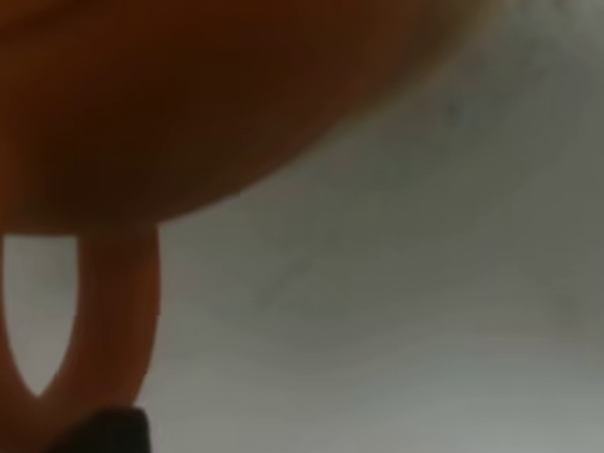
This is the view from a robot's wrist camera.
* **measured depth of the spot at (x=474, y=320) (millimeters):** 172
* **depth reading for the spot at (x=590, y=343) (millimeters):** 169
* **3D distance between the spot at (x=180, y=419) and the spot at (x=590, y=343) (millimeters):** 67
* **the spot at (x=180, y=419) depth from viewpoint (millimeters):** 185
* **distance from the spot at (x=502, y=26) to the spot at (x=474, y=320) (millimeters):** 45
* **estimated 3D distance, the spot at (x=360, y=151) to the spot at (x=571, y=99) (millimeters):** 33
